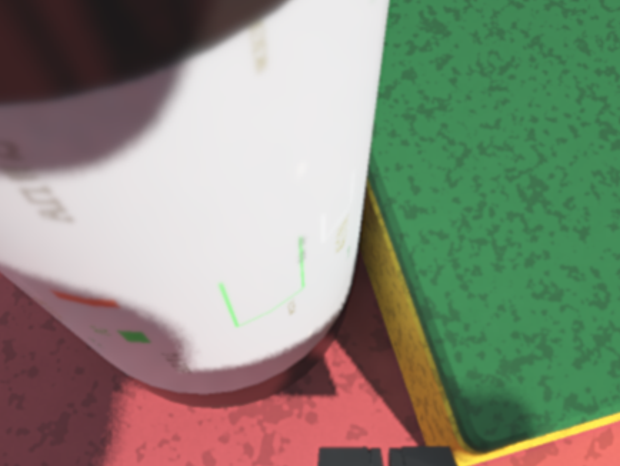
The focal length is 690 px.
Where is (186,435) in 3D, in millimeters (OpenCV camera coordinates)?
(-23, 37, 124)

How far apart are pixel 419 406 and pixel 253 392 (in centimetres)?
2.9

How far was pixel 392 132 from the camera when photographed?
0.360ft

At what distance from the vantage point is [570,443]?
123mm

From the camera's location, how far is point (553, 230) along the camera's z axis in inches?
4.03

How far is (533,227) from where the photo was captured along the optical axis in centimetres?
10.3

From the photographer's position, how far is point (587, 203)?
10.4 cm

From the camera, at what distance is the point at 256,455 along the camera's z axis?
0.123 metres

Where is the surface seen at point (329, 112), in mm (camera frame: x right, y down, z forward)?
(2, -10, 56)

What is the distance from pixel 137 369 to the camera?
0.333 feet

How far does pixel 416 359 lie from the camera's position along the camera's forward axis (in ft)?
0.364
